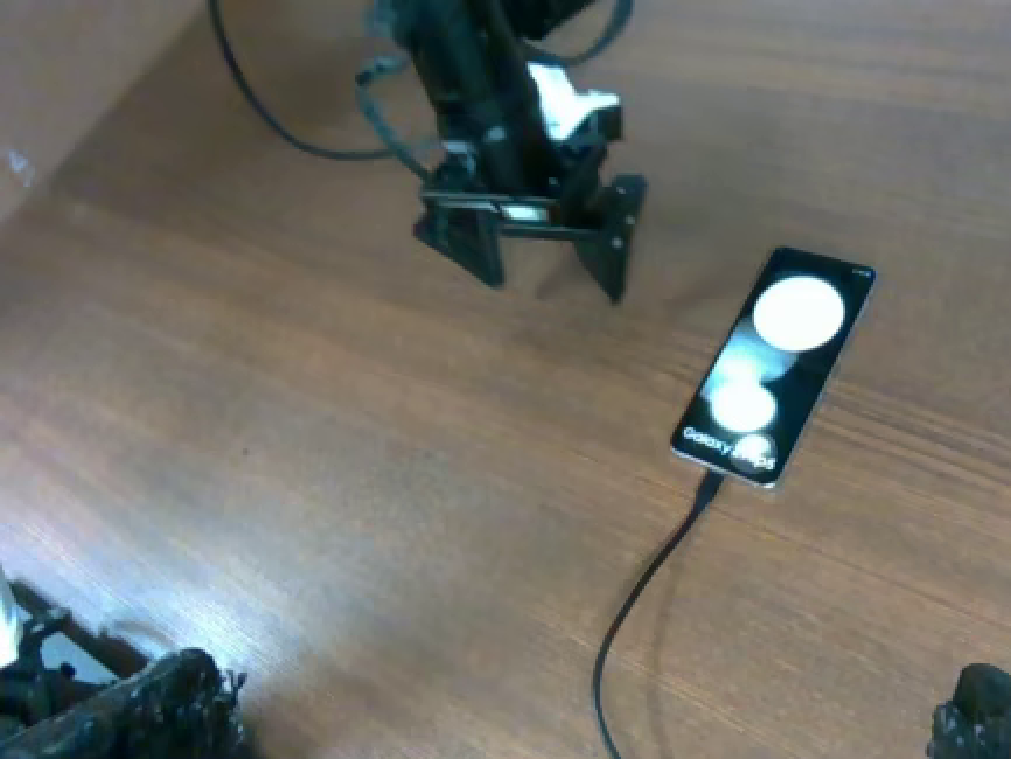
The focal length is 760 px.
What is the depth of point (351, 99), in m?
0.74
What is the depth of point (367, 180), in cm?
67.6
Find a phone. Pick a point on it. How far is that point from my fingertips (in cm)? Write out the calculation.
Where the fingertips would meet: pixel (589, 696), depth ≈ 9.5 cm
Phone: pixel (741, 428), depth ≈ 46.3 cm
Ahead = object depth − fingertip depth = 46.3 − 9.5 = 36.8 cm
Right of the fingertips ≈ 9.2 cm
Down from the fingertips ≈ -2.9 cm
Straight-line distance = √(ahead² + right² + down²) = √(36.8² + 9.2² + (-2.9)²) = 38.0 cm
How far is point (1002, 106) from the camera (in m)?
0.53
